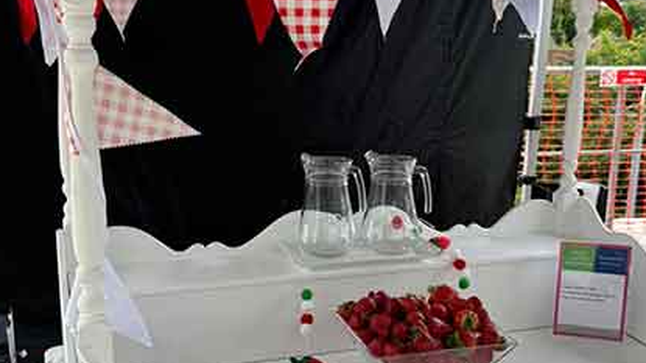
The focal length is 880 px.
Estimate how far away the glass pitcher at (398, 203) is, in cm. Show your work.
Edges: (398, 154), (394, 256)
Physical size ≈ 23.4 cm
Apparent size = √((398 − 394)² + (256 − 154)²) = 102 px
Depth = focal length × physical size ÷ apparent size = 880 × 23.4 ÷ 102 = 201.9 cm
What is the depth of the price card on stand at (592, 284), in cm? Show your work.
Edges: (592, 242), (592, 338)
Physical size ≈ 22.2 cm
Apparent size = 338 − 242 = 96 px
Depth = focal length × physical size ÷ apparent size = 880 × 22.2 ÷ 96 = 203.5 cm
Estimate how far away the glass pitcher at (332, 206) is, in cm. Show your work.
Edges: (333, 156), (329, 258)
Physical size ≈ 23.2 cm
Apparent size = √((333 − 329)² + (258 − 156)²) = 102 px
Depth = focal length × physical size ÷ apparent size = 880 × 23.2 ÷ 102 = 200.2 cm
